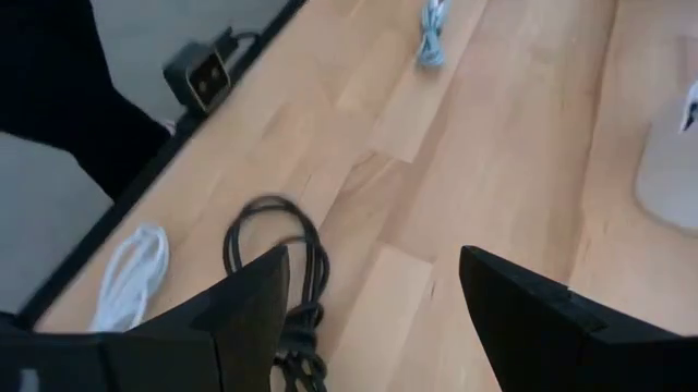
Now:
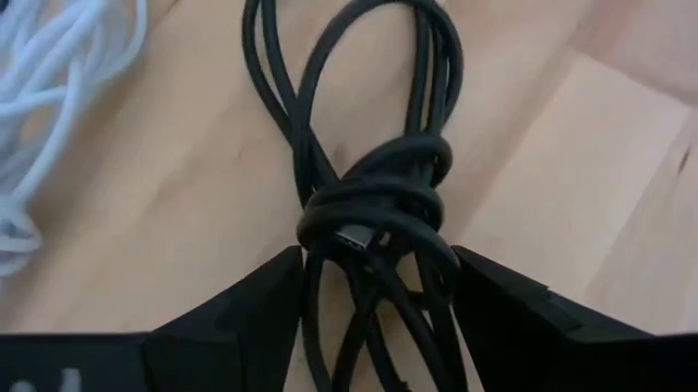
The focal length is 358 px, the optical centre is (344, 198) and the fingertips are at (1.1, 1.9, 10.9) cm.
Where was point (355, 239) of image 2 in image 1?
[282, 355]
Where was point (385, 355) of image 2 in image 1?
out of view
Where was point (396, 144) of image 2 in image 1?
[298, 308]
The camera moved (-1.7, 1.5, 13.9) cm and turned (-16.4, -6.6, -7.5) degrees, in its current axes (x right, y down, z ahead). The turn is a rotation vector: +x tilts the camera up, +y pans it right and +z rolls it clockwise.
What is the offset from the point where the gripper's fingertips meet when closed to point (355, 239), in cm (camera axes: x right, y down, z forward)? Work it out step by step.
Same point in image 1: (282, 355)
Lens distortion: small, but the point shifts too little to triangulate reliably
Depth by eye ≈ 9.1 cm
Right of the camera = (x - centre x) * depth / focal length = (355 - 344) * 9.1 / 358 = 0.3 cm
Down from the camera = (y - centre y) * depth / focal length = (239 - 198) * 9.1 / 358 = 1.0 cm
Offset = (right, down, depth) - fingertips = (0.3, 1.0, 9.1) - (1.1, 1.9, 10.9) = (-0.8, -0.9, -1.8) cm
Between the fingers? maybe
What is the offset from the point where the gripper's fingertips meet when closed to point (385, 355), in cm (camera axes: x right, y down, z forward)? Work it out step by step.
Same point in image 1: out of view, so can't triangulate
Depth by eye ≈ 10.4 cm
Right of the camera = (x - centre x) * depth / focal length = (385 - 344) * 10.4 / 358 = 1.2 cm
Down from the camera = (y - centre y) * depth / focal length = (355 - 198) * 10.4 / 358 = 4.6 cm
Offset = (right, down, depth) - fingertips = (1.2, 4.6, 10.4) - (1.1, 1.9, 10.9) = (0.1, 2.7, -0.5) cm
Between the fingers? no
